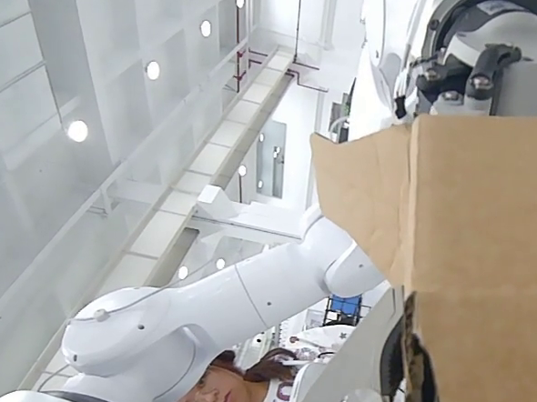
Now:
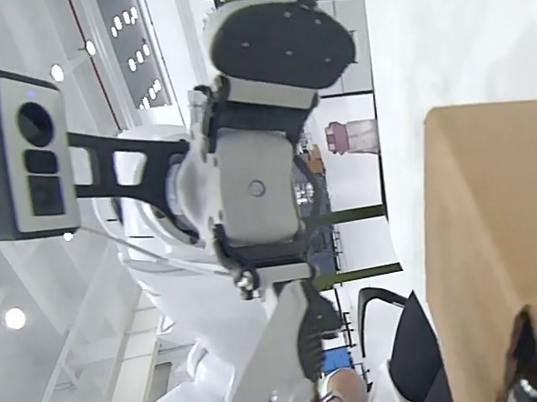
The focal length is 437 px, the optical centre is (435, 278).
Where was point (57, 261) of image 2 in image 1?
[135, 94]
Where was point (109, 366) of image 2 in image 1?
[144, 210]
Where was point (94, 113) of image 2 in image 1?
out of view
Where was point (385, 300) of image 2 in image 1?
hidden
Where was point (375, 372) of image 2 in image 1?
hidden
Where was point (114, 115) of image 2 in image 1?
out of view
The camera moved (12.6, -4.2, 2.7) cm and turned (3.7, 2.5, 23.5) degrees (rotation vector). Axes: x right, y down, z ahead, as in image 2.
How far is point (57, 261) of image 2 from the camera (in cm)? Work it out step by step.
Match in image 1: (135, 94)
Lens distortion: too large to triangulate
Estimated depth ≈ 476.8 cm
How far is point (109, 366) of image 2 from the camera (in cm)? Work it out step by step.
Match in image 1: (144, 210)
Lens distortion: too large to triangulate
Estimated depth ≈ 506.3 cm
